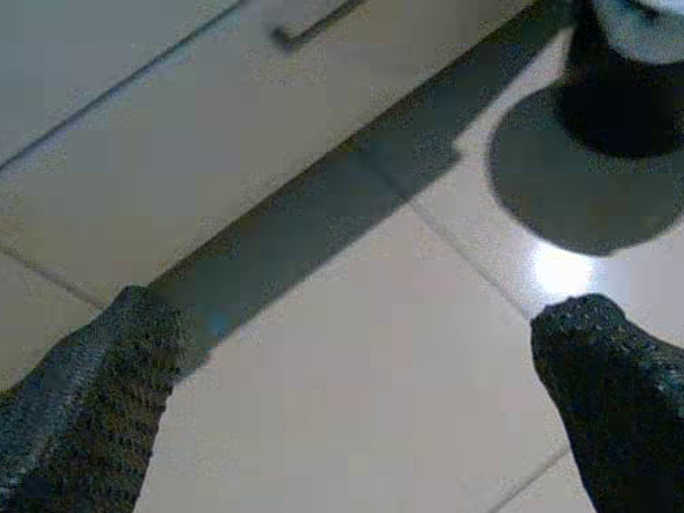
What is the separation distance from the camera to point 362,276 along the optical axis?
30.05 inches

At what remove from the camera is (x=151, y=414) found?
0.09 m

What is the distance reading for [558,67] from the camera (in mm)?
870

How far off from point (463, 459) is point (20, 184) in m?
0.55

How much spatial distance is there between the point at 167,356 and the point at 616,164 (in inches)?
33.83

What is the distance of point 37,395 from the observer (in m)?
0.07

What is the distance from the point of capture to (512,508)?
2.006ft

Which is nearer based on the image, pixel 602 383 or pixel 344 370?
pixel 602 383

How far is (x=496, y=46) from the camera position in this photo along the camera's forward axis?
0.89 m

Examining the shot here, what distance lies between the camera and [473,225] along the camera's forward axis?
77.9cm

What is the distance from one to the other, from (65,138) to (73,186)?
2.19 inches

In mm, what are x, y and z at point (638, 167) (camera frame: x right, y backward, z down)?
(437, -818, -132)

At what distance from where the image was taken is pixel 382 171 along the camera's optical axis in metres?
0.83

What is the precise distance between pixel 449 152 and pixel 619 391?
2.567 ft

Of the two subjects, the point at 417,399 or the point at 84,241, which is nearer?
the point at 84,241

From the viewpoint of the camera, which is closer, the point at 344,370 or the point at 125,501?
the point at 125,501

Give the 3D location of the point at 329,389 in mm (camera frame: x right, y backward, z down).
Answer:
(-16, -699, 171)

